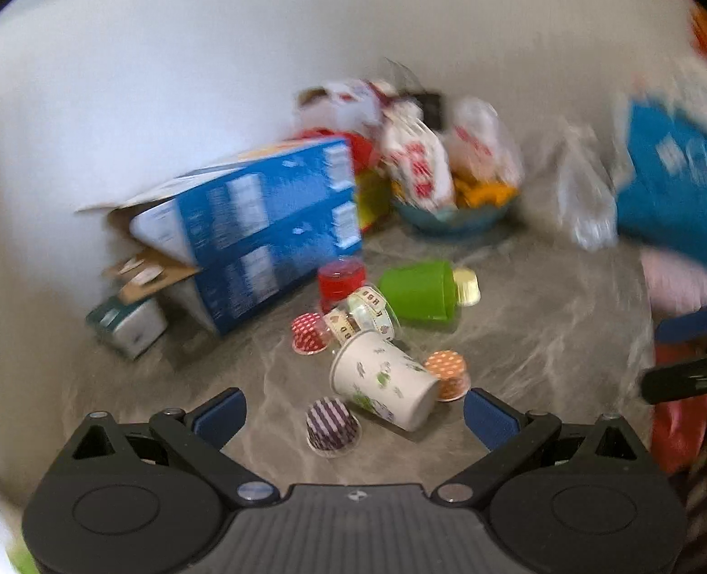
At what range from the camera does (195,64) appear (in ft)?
1.731

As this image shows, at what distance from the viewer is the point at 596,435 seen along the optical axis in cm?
6.9

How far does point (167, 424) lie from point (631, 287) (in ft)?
1.856

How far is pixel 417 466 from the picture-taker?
24.7cm

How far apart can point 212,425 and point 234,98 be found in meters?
0.723

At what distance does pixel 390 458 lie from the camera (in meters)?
0.258

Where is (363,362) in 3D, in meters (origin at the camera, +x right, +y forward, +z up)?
(0.008, 0.277, -0.063)

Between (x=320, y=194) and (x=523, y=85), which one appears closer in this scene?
(x=320, y=194)

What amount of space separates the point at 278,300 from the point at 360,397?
0.268 m

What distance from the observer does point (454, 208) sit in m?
0.526

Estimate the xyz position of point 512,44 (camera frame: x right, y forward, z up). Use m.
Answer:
(0.423, 0.666, 0.668)

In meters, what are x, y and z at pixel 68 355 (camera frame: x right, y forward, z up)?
(-0.524, 0.451, -0.112)

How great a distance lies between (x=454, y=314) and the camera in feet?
1.343

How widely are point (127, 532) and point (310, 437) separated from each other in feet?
0.844

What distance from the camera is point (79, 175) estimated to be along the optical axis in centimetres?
42.0

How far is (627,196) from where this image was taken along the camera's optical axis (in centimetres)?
46.8

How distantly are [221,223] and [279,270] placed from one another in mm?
124

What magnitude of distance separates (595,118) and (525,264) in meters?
0.567

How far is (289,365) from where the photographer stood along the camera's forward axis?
37.9cm

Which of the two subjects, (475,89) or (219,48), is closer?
(219,48)

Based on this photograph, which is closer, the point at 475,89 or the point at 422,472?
the point at 422,472

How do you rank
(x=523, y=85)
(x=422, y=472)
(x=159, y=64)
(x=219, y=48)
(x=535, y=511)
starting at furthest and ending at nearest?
1. (x=523, y=85)
2. (x=219, y=48)
3. (x=159, y=64)
4. (x=422, y=472)
5. (x=535, y=511)

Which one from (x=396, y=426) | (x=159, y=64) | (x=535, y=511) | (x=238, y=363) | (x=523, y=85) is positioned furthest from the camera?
(x=523, y=85)
